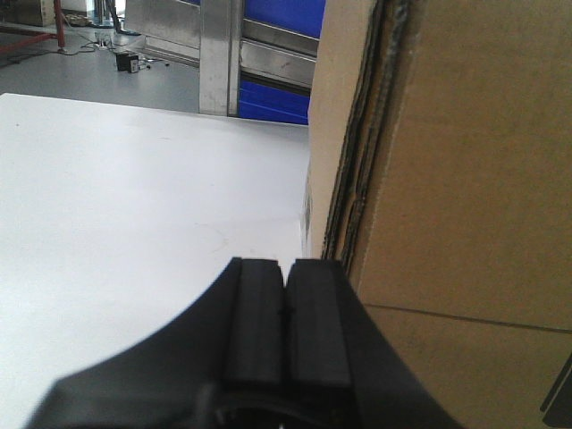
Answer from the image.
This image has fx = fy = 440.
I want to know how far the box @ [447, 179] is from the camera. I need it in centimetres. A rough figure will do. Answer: 16 centimetres
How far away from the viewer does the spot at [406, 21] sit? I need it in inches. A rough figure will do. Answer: 5 inches
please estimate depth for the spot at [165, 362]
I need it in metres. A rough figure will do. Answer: 0.07 metres
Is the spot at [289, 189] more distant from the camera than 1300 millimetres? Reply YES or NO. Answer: NO
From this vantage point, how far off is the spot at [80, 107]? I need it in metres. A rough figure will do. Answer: 0.69 metres
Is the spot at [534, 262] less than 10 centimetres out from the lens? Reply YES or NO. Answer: NO
